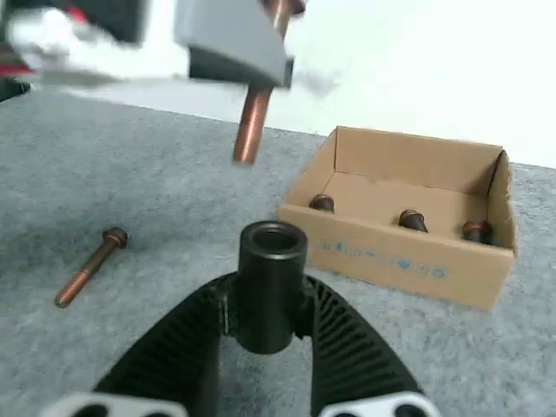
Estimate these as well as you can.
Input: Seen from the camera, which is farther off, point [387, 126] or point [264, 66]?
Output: point [387, 126]
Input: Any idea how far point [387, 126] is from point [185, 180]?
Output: roughly 24.1 cm
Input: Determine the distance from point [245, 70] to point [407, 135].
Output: roughly 28.6 cm
